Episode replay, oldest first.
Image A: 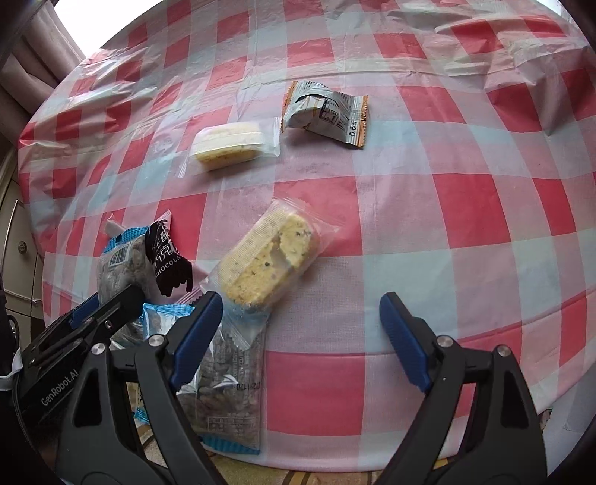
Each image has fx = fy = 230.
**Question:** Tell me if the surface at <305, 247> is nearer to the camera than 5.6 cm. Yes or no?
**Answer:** no

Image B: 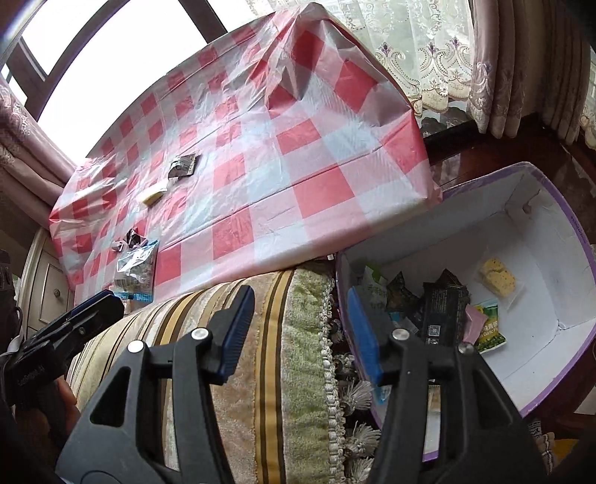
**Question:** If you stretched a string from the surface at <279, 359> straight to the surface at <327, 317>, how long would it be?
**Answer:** 5.8 cm

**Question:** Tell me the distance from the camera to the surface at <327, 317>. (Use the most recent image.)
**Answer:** 17.5 cm

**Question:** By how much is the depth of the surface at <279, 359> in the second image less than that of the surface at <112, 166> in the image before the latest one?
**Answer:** 10.1 cm

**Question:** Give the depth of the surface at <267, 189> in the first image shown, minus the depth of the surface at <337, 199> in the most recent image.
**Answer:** -6.6 cm

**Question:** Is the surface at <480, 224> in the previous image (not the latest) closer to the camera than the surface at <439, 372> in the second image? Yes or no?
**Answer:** no

